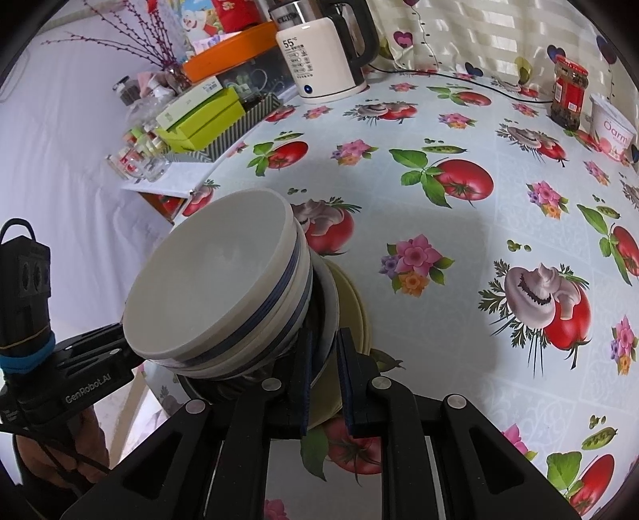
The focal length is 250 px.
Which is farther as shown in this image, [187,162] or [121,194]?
[121,194]

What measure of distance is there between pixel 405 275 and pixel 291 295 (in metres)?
0.12

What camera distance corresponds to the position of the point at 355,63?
1.089ft

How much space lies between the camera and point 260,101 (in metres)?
0.46

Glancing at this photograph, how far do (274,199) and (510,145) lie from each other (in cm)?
31.7

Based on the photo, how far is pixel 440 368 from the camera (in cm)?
14.9

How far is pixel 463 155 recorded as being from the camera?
9.11 inches

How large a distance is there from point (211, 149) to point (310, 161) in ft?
0.79

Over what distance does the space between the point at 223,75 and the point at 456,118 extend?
55.4cm

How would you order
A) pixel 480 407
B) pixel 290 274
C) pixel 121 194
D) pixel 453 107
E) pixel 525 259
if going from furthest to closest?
1. pixel 121 194
2. pixel 453 107
3. pixel 525 259
4. pixel 480 407
5. pixel 290 274

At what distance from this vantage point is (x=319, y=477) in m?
0.14

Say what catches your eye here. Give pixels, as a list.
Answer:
- jar (569, 94)
- tub (611, 128)

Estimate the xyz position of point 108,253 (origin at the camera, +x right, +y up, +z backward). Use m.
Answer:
(-0.929, 0.081, -0.783)

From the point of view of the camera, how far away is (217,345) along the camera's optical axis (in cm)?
9.0

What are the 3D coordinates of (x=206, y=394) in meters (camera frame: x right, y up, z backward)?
(-0.068, -0.074, -0.124)

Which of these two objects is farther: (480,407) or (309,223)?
(309,223)

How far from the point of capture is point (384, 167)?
0.845 ft

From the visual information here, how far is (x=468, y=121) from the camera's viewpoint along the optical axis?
25.9cm
